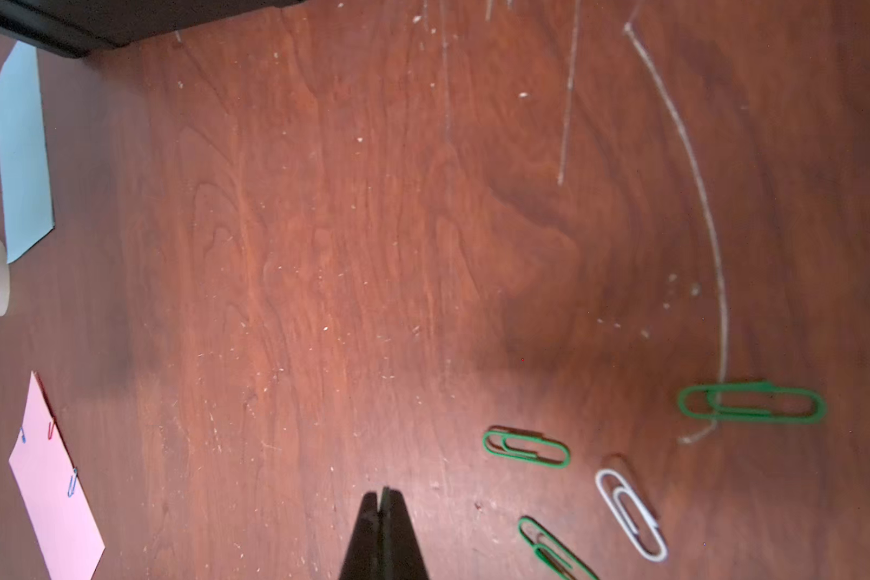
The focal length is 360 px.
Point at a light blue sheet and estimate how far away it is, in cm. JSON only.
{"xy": [15, 90], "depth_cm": 40.1}
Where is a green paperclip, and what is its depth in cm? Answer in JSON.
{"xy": [747, 414], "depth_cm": 9.6}
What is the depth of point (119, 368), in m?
0.289
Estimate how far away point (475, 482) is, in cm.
13.6
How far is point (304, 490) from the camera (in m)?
0.184
